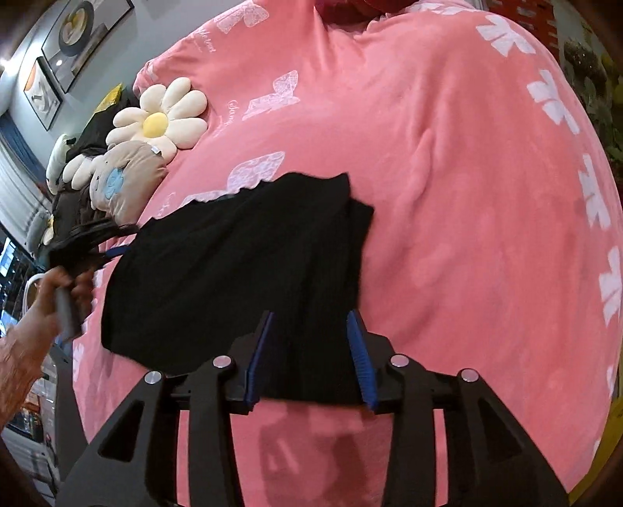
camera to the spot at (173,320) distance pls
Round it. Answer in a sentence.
The distance from the camera to the spot at (173,320) is 23 centimeters.
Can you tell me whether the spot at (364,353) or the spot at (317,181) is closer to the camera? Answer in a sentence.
Of the spot at (364,353) and the spot at (317,181), the one in front from the camera's view is the spot at (364,353).
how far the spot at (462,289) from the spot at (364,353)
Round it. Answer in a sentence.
A straight line from the spot at (462,289) to the spot at (364,353) would be 16 centimeters long.
